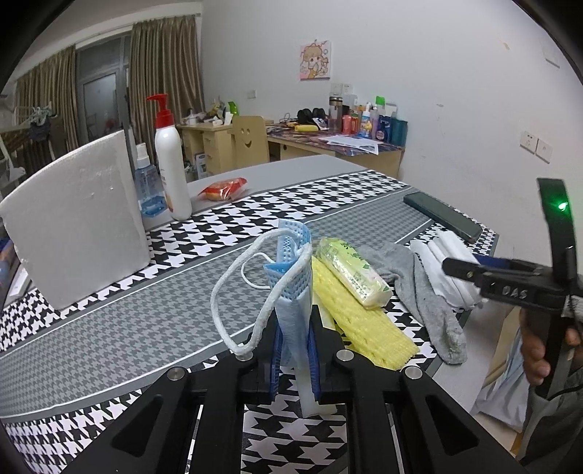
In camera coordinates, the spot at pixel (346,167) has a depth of 54.0 cm.
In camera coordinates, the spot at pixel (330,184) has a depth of 43.0 cm.
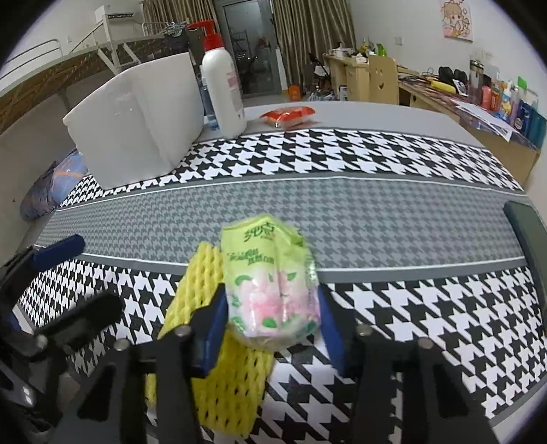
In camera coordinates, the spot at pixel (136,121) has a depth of 20.2 cm.
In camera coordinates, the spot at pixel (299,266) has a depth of 11.2 cm.
